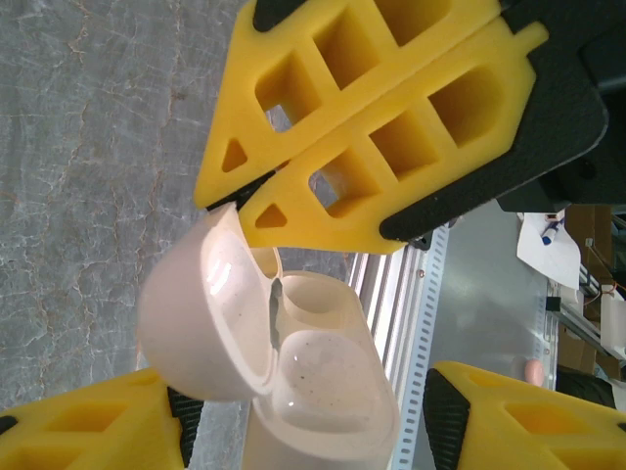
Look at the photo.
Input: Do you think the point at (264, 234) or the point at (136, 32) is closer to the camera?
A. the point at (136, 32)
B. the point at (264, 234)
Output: B
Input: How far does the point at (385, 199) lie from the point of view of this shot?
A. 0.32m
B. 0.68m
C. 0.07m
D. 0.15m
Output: C
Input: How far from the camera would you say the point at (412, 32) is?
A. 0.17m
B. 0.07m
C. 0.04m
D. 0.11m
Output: B
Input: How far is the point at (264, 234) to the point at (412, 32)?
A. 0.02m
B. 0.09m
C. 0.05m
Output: C
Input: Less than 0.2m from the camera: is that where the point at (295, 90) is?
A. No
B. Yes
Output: B
